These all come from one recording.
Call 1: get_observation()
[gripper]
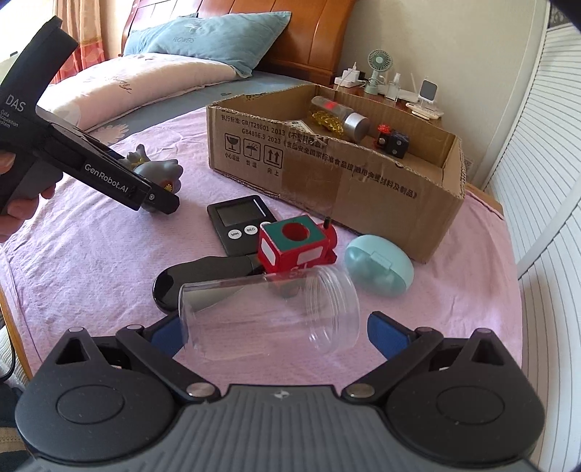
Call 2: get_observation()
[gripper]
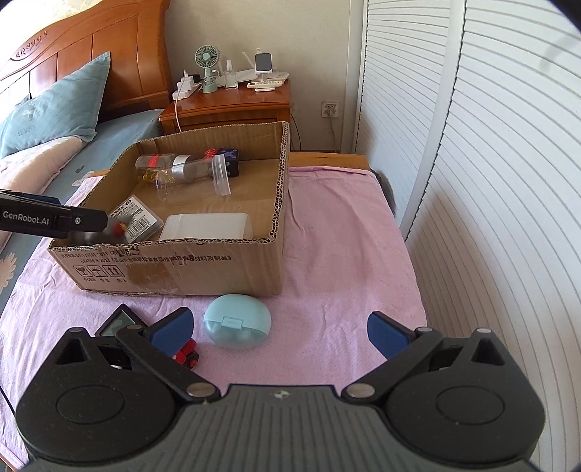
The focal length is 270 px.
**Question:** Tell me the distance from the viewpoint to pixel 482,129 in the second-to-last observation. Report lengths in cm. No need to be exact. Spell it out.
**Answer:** ninety-one centimetres

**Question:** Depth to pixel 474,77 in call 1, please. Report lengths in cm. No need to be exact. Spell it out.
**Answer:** seventy-nine centimetres

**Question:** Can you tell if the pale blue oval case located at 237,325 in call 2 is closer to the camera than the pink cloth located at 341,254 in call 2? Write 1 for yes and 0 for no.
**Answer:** 1

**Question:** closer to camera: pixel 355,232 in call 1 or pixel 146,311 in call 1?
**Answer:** pixel 146,311 in call 1

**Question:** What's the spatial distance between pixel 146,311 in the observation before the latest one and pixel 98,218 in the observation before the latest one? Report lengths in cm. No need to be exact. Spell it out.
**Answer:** thirteen centimetres

